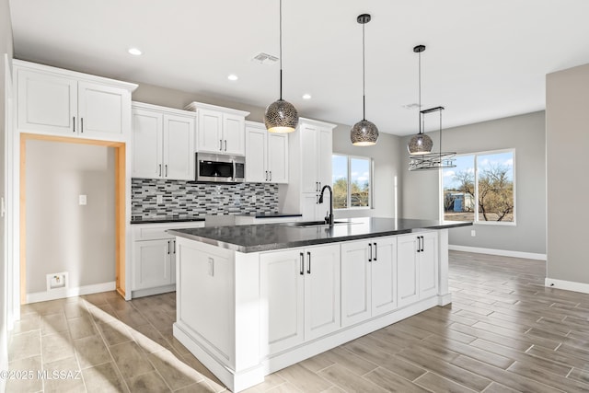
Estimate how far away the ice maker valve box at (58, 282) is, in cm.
387.7
